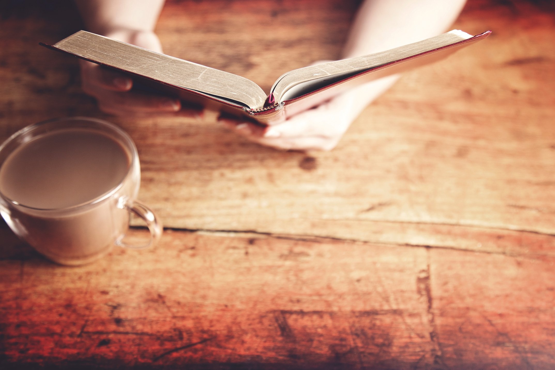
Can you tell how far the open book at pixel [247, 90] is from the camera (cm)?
It's roughly 26.3 cm from the lens.
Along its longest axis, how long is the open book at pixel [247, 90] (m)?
Estimated 0.270 m.
